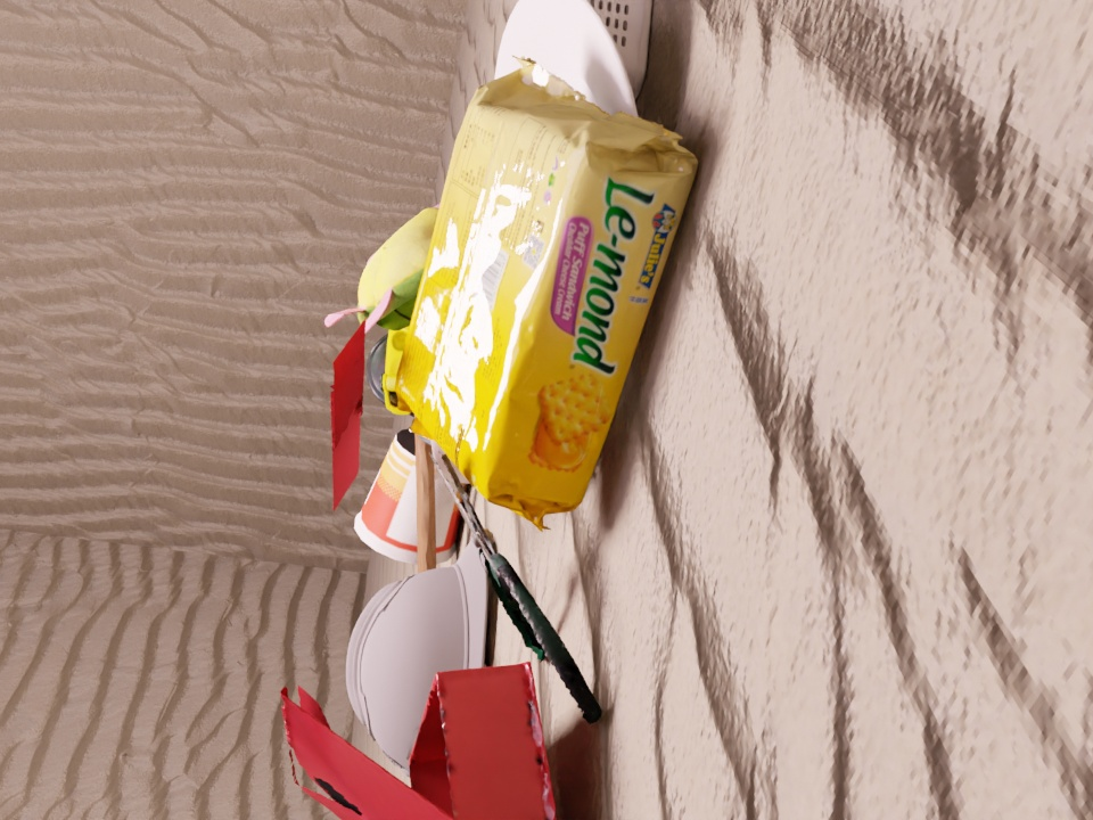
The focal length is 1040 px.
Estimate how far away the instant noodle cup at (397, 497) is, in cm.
122.7
